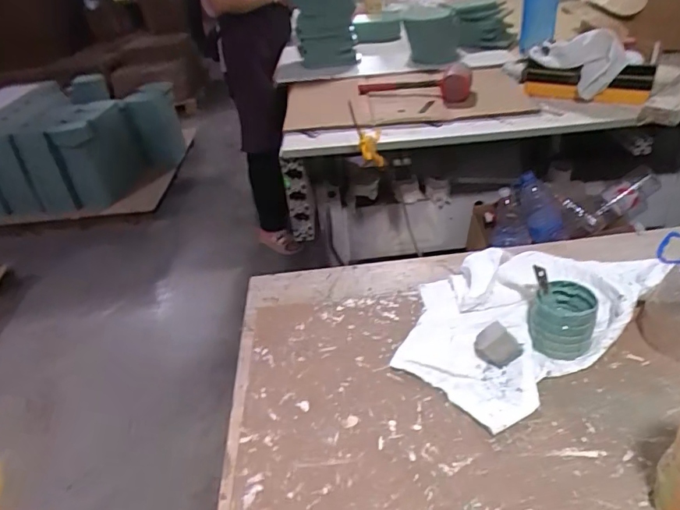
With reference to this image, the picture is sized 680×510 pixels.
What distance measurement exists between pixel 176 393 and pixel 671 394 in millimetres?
1813

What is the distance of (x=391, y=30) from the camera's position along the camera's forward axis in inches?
76.99

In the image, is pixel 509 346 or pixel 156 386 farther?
pixel 156 386

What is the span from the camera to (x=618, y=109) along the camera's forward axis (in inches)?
47.03

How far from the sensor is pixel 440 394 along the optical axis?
0.526m

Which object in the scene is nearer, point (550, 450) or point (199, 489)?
point (550, 450)

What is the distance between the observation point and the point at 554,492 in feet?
1.399

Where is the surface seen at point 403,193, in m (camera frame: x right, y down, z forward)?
(0.206, -0.196, 1.622)

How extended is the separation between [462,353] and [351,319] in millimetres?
152

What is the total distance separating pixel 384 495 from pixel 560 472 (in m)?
0.159

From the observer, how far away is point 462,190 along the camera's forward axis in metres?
1.659

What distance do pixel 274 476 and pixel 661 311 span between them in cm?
46.4

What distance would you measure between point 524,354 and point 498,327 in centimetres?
4.0

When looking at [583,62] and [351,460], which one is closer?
[351,460]

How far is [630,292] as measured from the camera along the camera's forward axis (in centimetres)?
53.9

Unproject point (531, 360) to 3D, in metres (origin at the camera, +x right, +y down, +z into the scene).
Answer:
(0.202, 0.112, 0.525)

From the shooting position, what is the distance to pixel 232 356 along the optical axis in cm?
198.9

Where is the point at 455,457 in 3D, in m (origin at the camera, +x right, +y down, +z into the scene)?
(0.107, 0.188, 0.465)

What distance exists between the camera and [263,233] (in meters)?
2.855

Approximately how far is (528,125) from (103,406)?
1812 millimetres

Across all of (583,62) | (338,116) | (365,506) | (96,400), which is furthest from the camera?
(96,400)

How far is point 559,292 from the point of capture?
1.836ft

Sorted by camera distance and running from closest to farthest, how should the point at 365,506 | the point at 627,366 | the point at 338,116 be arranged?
the point at 365,506, the point at 627,366, the point at 338,116
